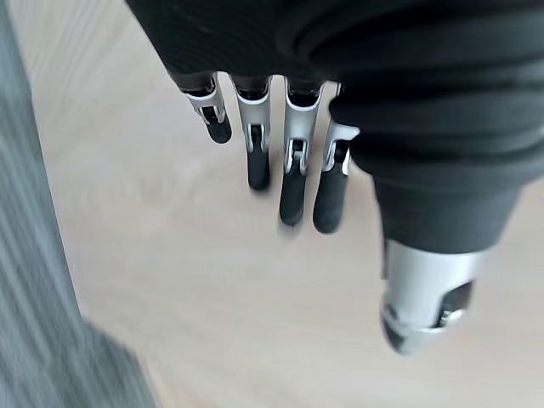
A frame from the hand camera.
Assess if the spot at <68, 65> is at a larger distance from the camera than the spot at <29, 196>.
no
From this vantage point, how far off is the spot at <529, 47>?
0.04 metres
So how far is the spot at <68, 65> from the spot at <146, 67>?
0.16 metres
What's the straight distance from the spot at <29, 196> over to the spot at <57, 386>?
0.38 metres
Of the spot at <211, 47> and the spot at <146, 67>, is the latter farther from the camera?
yes
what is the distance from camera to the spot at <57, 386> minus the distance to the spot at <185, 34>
0.46 metres
